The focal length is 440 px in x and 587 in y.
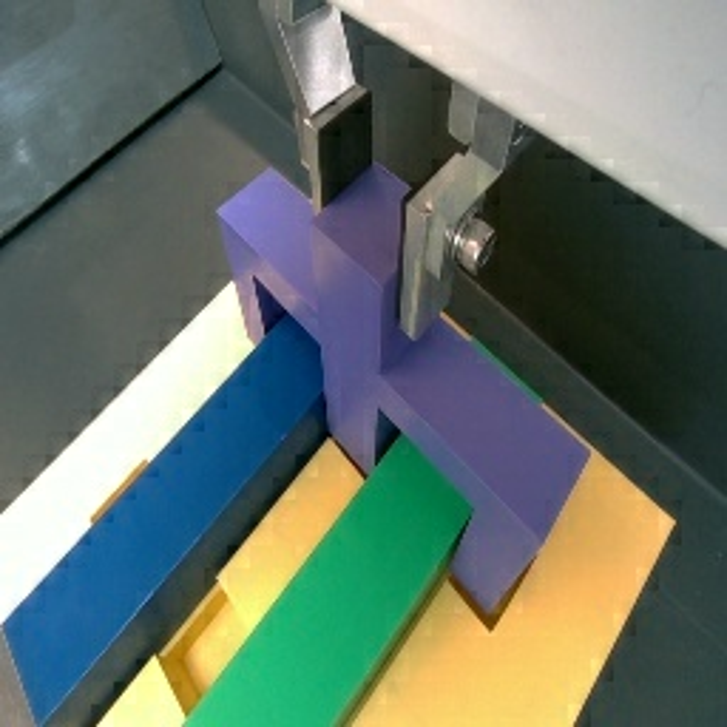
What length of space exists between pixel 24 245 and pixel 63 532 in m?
0.250

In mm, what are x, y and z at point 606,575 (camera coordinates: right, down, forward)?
(102, 65, 179)

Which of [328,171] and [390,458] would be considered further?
[390,458]

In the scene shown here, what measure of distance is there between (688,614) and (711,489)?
5.5 centimetres

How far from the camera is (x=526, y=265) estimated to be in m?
0.271

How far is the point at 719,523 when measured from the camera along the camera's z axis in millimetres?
232

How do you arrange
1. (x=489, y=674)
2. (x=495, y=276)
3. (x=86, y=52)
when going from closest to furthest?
(x=489, y=674), (x=495, y=276), (x=86, y=52)

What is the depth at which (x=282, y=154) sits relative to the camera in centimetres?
38.1

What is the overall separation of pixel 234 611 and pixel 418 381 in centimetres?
12.6

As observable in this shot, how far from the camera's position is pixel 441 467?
0.157 m

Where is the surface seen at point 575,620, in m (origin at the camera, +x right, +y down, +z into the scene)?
(0.087, 0.076, 0.173)

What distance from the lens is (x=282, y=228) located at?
0.631 feet

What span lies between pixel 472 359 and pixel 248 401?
3.84 inches

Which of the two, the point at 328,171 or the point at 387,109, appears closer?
the point at 328,171

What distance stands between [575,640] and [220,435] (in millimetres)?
156

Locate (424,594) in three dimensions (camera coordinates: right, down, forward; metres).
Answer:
(0.025, 0.063, 0.159)

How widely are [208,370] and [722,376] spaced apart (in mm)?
259

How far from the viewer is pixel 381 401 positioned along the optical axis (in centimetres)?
16.6

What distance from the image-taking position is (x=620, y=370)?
25.2 centimetres

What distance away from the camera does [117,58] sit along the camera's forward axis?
15.72 inches

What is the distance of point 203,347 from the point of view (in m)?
0.243

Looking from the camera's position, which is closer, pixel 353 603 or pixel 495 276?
pixel 353 603

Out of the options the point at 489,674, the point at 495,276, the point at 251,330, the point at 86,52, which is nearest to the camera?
the point at 489,674
